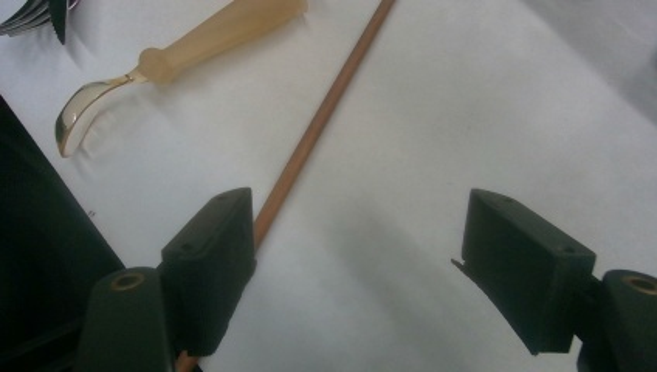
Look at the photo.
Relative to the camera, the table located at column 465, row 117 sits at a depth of one hundred fifty-three millimetres.
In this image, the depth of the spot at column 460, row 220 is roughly one hundred forty-five millimetres.
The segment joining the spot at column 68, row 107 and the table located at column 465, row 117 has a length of one hundred eighty-four millimetres.
